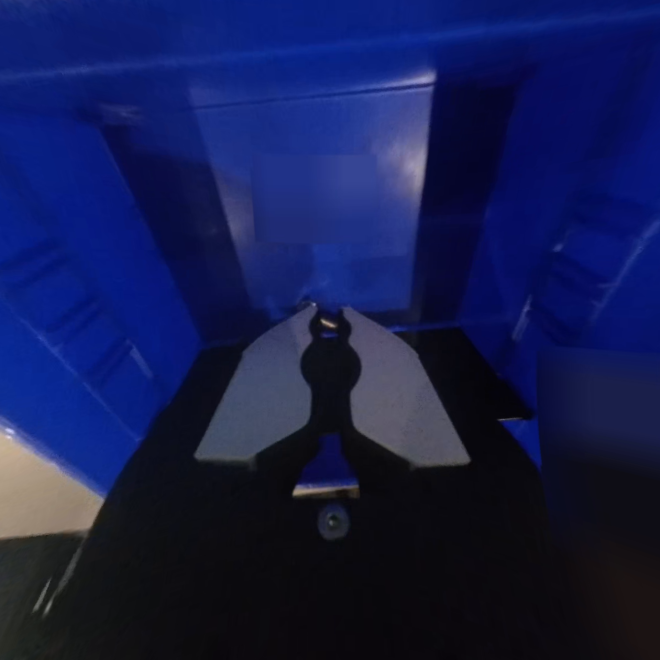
- viewer distance to the blue bin at pixel (107, 250) (cm): 12
- the surface at (1, 53) depth (cm): 5
- dist the surface at (204, 90) to the blue bin at pixel (107, 250) (cm): 8
- distance camera to the surface at (204, 90) (cm): 9
